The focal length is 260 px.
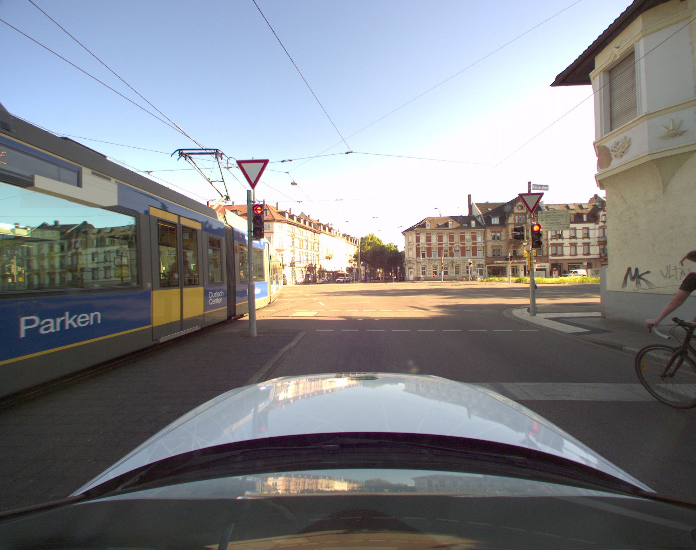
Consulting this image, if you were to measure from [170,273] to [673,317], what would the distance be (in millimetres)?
8002

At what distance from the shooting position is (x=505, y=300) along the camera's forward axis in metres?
13.7

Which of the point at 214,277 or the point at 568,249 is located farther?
the point at 568,249

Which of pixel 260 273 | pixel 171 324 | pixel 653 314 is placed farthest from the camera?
pixel 260 273

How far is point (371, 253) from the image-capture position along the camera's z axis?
218ft

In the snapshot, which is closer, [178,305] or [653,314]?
[653,314]

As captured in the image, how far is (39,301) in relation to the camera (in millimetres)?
2936

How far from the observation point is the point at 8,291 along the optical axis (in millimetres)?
2695

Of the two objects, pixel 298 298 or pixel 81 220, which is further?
pixel 298 298

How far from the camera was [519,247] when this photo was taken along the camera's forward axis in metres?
56.5

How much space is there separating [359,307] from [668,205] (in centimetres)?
951

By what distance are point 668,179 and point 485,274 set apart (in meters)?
55.8

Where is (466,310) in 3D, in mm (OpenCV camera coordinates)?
(4626, 1486, 10594)

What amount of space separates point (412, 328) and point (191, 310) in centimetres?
541

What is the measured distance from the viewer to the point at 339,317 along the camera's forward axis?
8996mm

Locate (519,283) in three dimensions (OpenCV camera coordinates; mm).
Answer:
(18508, 1098, 28869)

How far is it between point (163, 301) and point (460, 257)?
2342 inches

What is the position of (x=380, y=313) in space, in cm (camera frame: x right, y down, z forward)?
(104, 150, 994)

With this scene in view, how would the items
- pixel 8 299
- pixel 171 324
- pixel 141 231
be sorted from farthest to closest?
pixel 171 324
pixel 141 231
pixel 8 299

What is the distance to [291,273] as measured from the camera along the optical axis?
202 ft

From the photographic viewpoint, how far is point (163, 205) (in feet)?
16.4

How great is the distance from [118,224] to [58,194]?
0.88 m

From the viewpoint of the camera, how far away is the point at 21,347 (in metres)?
2.76
